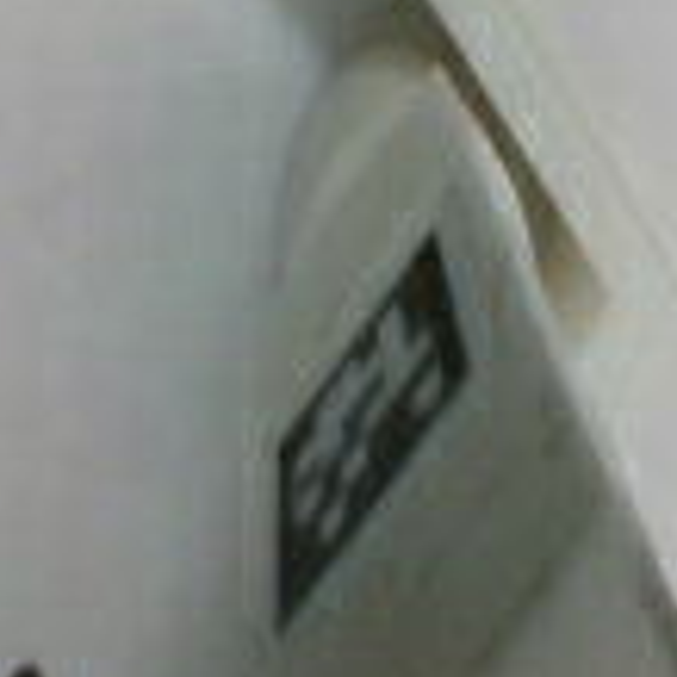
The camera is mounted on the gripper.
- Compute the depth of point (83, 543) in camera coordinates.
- ~15.6 centimetres
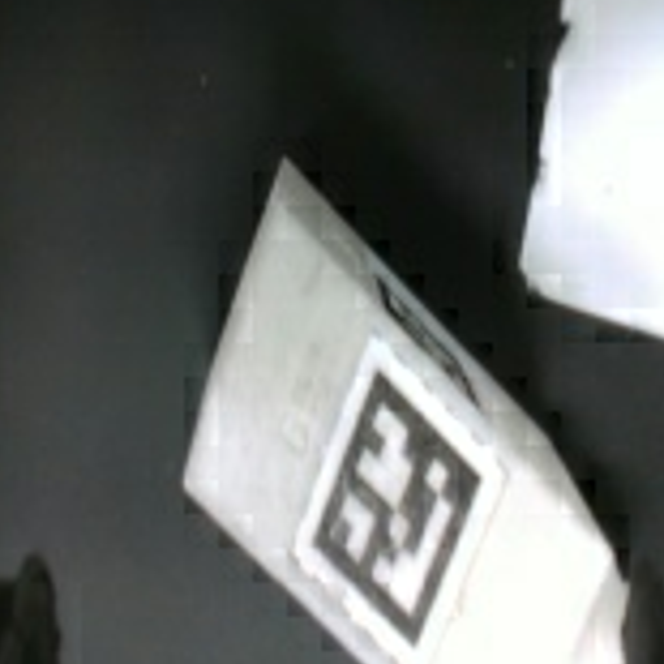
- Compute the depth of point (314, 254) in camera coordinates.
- ~10.2 centimetres
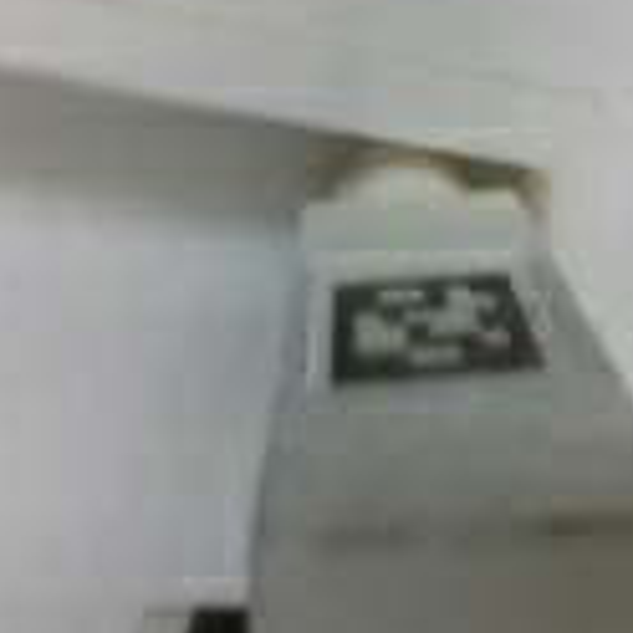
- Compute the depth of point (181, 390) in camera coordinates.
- ~14.7 centimetres
